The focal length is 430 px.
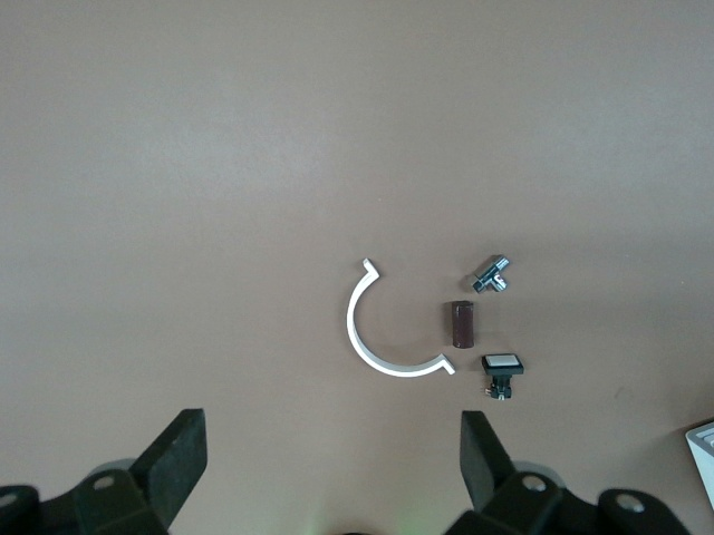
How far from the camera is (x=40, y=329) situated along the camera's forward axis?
0.64 meters

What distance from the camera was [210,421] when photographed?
654 millimetres

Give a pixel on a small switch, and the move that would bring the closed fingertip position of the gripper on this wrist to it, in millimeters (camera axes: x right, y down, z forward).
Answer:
(502, 369), offset (204, 70, 423)

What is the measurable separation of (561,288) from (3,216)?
789mm

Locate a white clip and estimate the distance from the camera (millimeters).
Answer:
(353,320), 613 millimeters

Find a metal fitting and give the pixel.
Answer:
[491, 273]

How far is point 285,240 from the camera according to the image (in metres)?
0.60

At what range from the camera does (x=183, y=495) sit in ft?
0.43

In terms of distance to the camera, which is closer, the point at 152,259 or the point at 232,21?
the point at 232,21

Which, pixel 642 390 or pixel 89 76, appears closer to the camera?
pixel 89 76

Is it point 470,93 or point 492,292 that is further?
point 492,292

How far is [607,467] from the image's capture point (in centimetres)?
63.9

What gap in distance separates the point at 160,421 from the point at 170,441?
0.61 m

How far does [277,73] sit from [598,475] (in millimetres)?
734

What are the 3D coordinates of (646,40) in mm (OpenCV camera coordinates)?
(354, -287, 530)

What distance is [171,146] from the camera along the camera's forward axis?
0.58 m

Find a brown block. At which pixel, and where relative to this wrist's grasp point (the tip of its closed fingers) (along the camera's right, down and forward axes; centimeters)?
(463,323), offset (14.9, 0.7, 41.8)

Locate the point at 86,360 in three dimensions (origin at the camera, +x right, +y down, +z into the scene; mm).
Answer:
(-412, 133, 644)

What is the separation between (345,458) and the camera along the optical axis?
2.150ft

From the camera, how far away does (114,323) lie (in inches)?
24.86

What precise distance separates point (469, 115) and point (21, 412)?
0.80 meters
